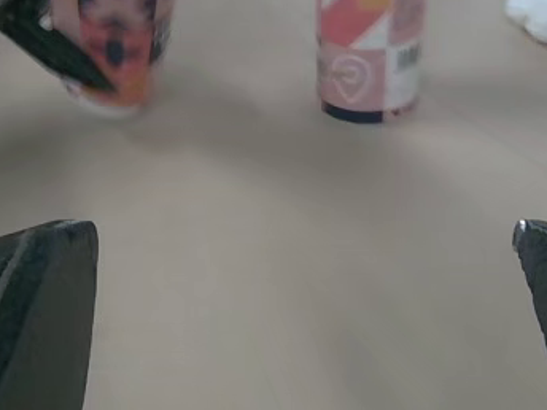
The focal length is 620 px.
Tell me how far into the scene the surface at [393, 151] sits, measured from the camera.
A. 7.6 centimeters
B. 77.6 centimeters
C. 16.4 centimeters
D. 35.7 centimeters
D. 35.7 centimeters
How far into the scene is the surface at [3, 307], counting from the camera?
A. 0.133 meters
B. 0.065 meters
B. 0.065 meters
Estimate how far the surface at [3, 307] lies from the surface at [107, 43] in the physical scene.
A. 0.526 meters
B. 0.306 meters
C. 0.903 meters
B. 0.306 meters
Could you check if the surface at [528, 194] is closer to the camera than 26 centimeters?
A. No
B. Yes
A. No
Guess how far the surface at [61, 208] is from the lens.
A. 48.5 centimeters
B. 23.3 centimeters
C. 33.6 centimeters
C. 33.6 centimeters
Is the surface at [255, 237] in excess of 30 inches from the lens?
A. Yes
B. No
B. No
